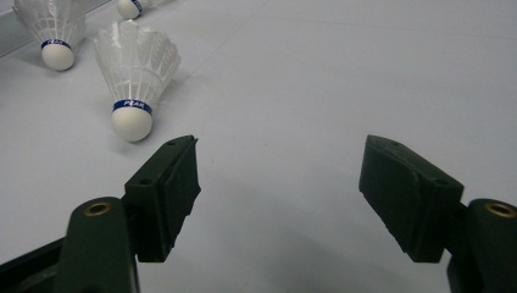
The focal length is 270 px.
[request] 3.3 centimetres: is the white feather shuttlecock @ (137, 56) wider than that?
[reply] Yes
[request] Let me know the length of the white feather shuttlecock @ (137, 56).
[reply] 6.8 centimetres
